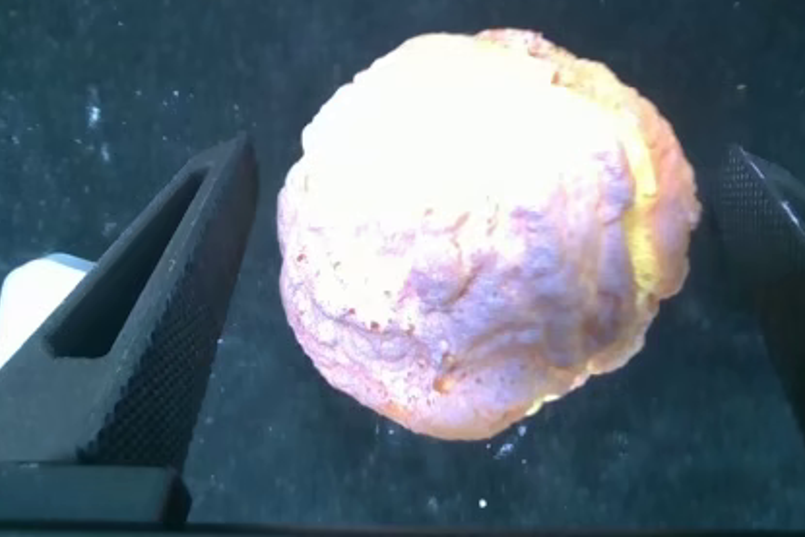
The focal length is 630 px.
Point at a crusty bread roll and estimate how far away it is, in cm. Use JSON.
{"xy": [491, 208], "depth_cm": 8.7}
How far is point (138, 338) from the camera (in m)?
0.08
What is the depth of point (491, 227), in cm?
8.7
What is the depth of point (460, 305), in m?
0.09
